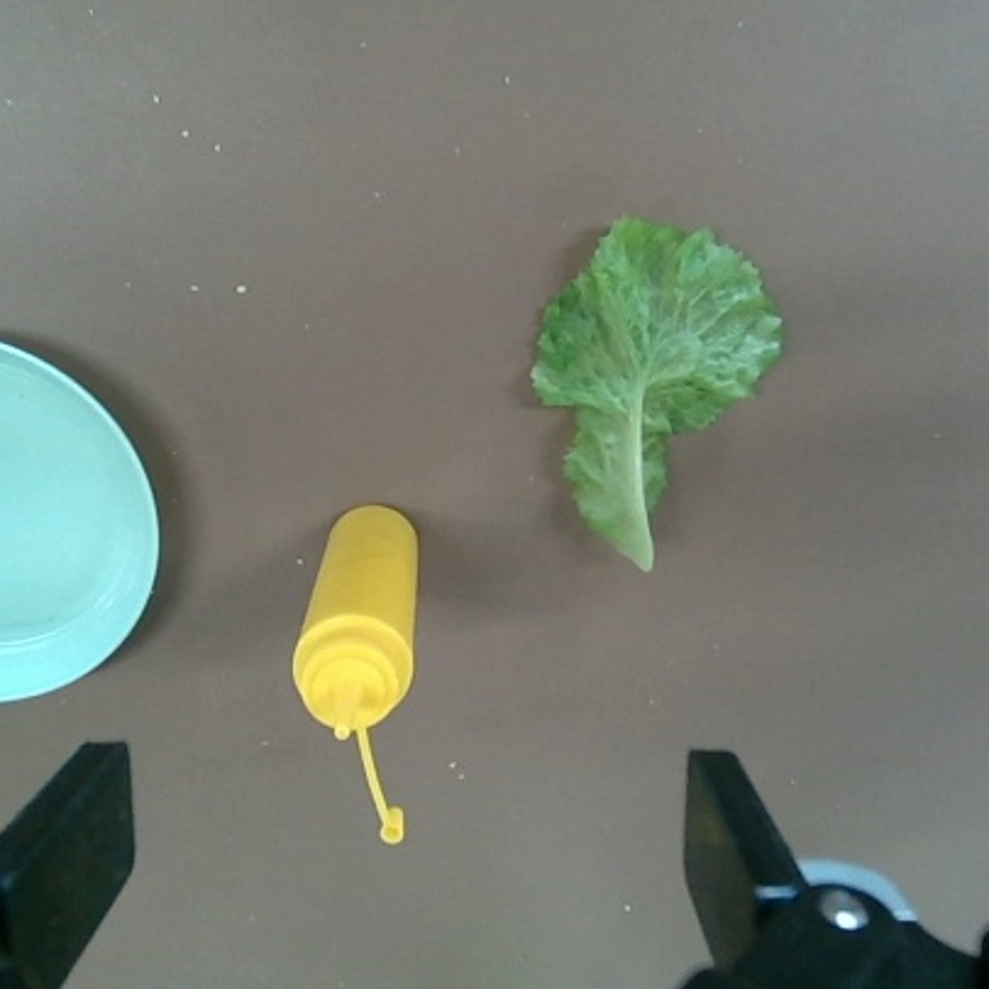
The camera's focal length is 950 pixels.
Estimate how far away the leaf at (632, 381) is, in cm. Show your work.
Physical size ~ 14.2 cm
Edge pixels: (571, 485), (717, 240)
Size in pixels = sqrt((717 - 571)**2 + (485 - 240)**2) = 285 px
Distance = focal length * physical size / size in pixels = 950 * 14.2 / 285 = 47.3 cm
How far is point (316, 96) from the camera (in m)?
0.443
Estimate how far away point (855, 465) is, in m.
0.506
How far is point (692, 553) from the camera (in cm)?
51.7
